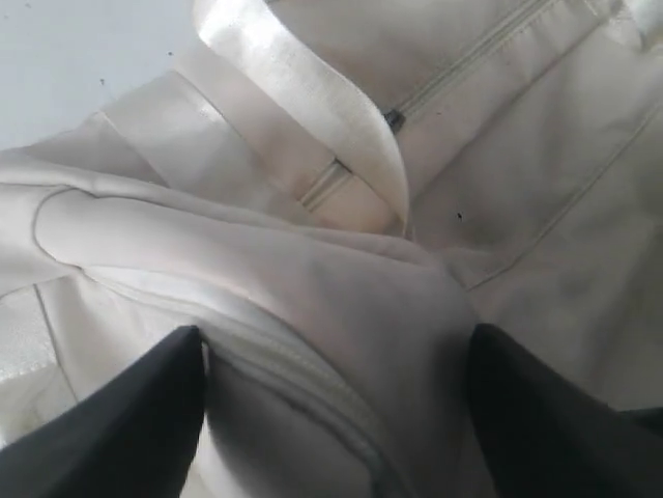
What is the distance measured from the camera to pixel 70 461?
0.067 metres

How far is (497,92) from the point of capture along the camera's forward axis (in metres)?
0.265

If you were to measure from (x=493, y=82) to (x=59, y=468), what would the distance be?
10.02 inches

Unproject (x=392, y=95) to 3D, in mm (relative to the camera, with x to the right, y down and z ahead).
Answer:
(31, -65, 254)

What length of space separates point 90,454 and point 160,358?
2.9cm

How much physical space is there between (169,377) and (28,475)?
3.4cm

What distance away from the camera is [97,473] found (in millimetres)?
68

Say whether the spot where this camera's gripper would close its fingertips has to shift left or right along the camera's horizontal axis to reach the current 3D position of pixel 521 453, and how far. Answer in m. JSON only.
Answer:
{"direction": "right", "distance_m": 0.032}

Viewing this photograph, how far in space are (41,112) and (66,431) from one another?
0.239 m

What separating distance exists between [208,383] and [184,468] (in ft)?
0.057

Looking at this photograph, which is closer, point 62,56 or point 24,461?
point 24,461

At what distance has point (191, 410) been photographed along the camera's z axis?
10.7 cm

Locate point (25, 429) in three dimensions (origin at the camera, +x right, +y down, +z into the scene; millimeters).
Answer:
(-120, 80, 203)

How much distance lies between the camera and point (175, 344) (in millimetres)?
103

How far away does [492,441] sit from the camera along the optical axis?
105mm

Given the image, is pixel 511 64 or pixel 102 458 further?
pixel 511 64

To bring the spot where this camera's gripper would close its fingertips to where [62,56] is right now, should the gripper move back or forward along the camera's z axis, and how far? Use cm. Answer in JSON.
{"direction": "forward", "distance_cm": 15.5}

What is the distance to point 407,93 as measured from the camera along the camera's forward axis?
255 millimetres

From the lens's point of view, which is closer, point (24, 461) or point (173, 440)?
point (24, 461)

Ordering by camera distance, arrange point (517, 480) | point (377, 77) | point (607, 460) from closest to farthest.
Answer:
point (607, 460) → point (517, 480) → point (377, 77)

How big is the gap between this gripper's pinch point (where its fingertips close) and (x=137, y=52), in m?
0.232

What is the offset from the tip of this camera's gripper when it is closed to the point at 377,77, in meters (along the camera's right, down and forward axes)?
(0.022, -0.106, 0.135)

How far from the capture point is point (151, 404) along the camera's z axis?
0.088 m

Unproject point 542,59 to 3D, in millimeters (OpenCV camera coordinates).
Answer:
(113, -89, 274)

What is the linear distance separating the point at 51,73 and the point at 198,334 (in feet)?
0.736

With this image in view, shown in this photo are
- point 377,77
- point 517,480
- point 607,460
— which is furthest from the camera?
point 377,77

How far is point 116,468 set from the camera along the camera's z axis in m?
0.074
